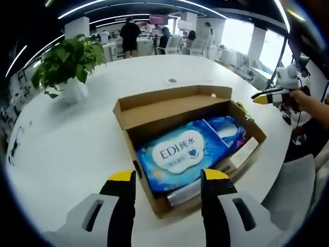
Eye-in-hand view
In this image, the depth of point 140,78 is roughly 50.7 cm.
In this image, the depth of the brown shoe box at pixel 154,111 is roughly 26.3 cm.
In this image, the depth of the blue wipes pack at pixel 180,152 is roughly 20.7 cm.
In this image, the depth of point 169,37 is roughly 186.0 cm.
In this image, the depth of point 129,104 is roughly 30.9 cm.
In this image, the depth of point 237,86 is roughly 58.3 cm.
